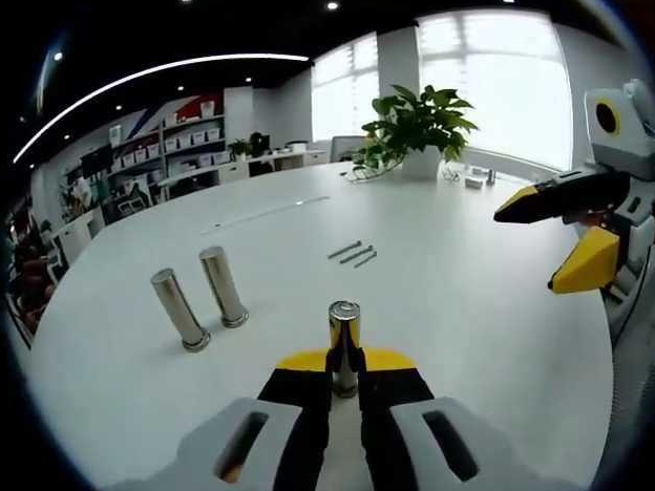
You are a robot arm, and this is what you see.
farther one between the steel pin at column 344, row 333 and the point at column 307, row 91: The point at column 307, row 91
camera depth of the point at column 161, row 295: 116 millimetres
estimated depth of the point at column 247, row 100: 4255 millimetres
